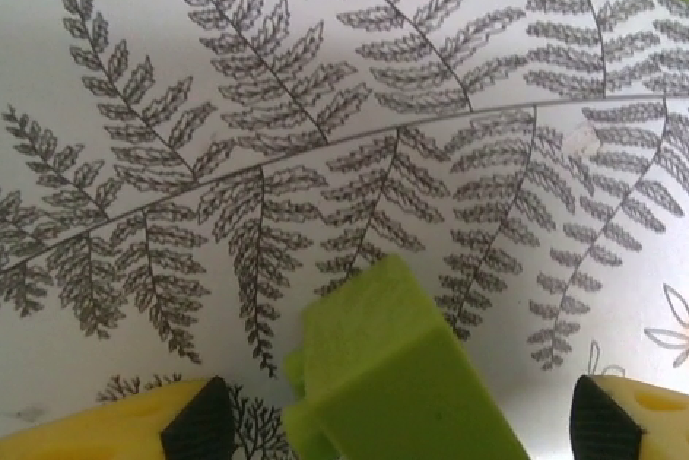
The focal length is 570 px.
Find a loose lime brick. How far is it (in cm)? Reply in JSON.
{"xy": [407, 415], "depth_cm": 6.8}
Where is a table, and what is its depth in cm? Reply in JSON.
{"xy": [139, 63], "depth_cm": 8.6}
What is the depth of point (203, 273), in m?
0.09
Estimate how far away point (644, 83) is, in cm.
10.1
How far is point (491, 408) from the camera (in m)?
0.07
